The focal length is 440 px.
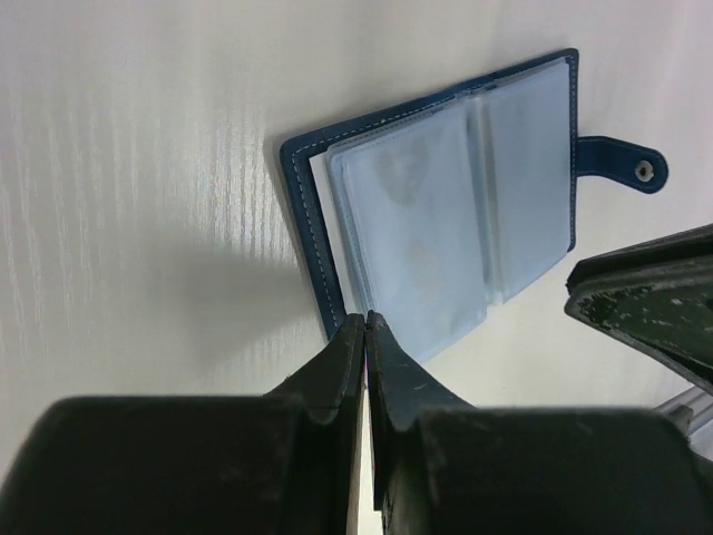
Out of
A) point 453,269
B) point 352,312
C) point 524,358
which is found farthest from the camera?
point 524,358

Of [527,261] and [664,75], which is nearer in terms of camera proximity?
[527,261]

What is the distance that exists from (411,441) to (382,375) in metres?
0.050

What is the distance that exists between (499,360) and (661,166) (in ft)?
0.397

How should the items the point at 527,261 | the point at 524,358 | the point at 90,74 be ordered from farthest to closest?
the point at 524,358 → the point at 527,261 → the point at 90,74

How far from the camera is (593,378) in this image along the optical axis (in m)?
0.316

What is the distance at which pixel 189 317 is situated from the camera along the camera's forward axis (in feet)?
0.428

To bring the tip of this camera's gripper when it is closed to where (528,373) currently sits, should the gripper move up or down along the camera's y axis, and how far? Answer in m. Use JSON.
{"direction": "down", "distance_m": 0.044}

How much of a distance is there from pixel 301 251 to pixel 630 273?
0.100 m

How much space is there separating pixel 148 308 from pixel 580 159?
0.699 feet

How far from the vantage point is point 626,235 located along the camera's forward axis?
28.6 centimetres

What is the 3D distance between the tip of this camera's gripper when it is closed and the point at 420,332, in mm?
39

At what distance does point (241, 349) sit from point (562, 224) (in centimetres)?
16.9

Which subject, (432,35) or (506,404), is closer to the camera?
(432,35)

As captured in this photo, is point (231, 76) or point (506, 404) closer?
point (231, 76)

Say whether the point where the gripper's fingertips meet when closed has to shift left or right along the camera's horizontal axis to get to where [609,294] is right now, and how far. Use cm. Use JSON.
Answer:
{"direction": "right", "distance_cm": 7.0}

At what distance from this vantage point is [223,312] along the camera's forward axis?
13.6cm

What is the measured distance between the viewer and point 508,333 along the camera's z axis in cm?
23.5

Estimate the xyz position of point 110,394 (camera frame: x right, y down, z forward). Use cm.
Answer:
(-7.2, 3.6, 12.3)

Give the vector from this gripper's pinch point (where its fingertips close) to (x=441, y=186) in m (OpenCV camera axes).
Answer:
(0.029, -0.050, 0.016)

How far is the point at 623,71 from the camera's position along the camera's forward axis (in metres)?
0.232

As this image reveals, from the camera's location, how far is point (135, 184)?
0.370 feet

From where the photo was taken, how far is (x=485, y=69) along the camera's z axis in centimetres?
17.3

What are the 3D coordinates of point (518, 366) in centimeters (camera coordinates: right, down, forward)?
(9.0, 5.7, 25.1)

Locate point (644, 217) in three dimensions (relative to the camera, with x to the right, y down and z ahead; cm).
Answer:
(19.3, -3.4, 29.5)

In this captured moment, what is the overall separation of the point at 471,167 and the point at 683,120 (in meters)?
0.217

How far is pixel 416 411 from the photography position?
0.071m
